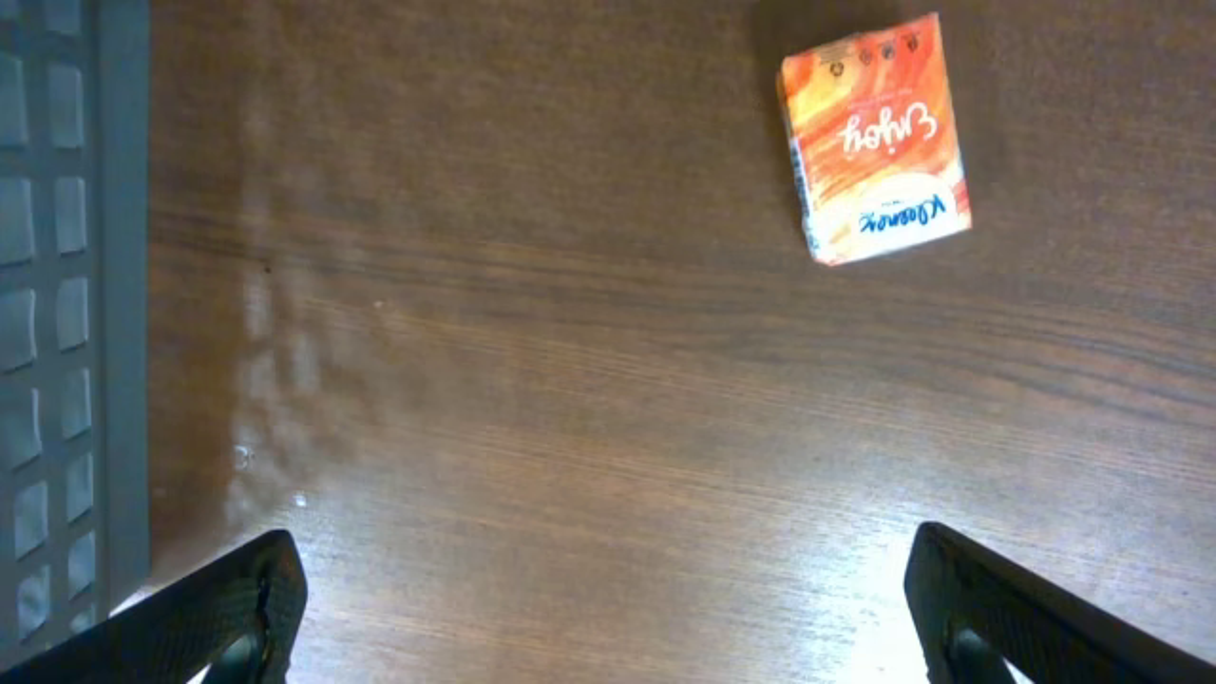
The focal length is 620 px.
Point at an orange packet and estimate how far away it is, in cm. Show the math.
Pixel: (863, 86)
Endpoints: (793, 155), (953, 126)
Size in the image = sqrt((953 - 793)**2 + (155 - 126)**2) = 163 px
Real size ~ 5.4 cm
Distance from the camera = focal length * real size / size in the image = 620 * 5.4 / 163 = 20.5 cm
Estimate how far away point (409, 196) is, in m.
0.259
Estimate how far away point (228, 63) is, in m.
0.251
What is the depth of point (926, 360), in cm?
26.1
